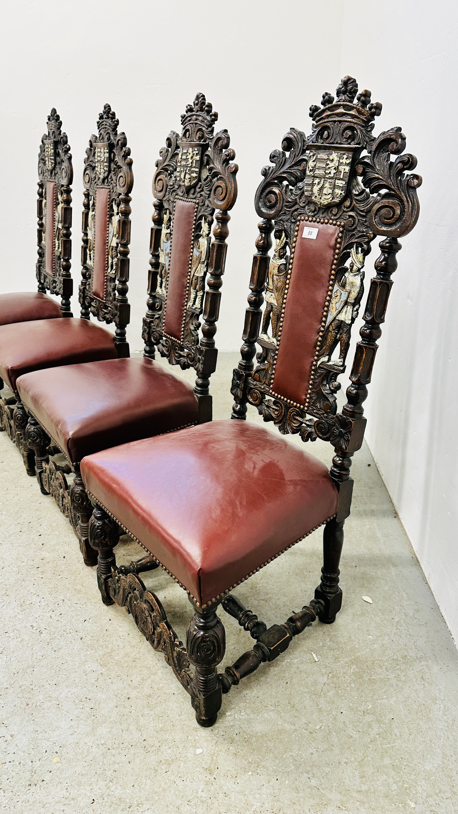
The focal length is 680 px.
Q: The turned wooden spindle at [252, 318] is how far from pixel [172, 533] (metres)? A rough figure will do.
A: approx. 0.6 meters
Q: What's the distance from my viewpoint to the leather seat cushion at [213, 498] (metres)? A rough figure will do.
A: approx. 1.3 meters
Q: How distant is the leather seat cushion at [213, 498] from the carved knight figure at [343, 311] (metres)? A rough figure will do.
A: approx. 0.5 meters
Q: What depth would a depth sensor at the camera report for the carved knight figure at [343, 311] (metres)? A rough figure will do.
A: approx. 1.4 meters
